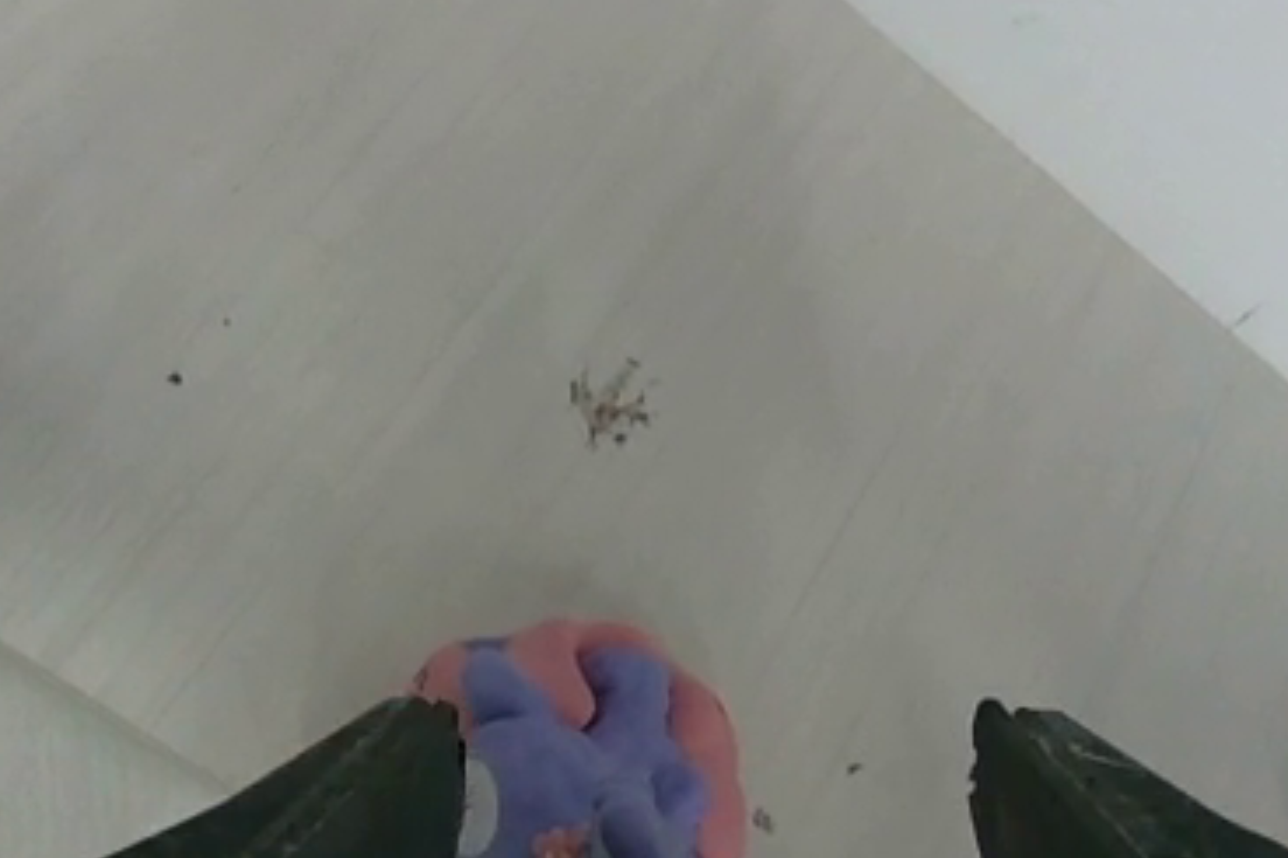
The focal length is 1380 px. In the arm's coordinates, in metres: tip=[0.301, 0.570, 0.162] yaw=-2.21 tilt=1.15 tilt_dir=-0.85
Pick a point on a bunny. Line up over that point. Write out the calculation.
Bunny: pixel (603, 831)
Where the gripper would land: (577, 712)
Error right in the picture ≈ -0.004 m
Error up in the picture ≈ -0.016 m
Picture right, in the arm's axes = (cos(yaw), sin(yaw)) = (cos(-2.21), sin(-2.21)) = (-0.597, -0.803)
Picture up, in the arm's axes = (-sin(yaw), cos(yaw)) = (0.803, -0.597)
Move = error right * picture right + error up * picture up = -0.004 * (-0.597, -0.803) + (-0.016) * (0.803, -0.597) = (-0.010, 0.013) m
New position = tip + move = (0.301, 0.570) + (-0.010, 0.013) = (0.291, 0.583) m
Distance to move = sqrt((-0.010)^2 + 0.013^2) = 0.016 m
Lined up already (within 0.02 m)? 0.016 < 0.02, so yes
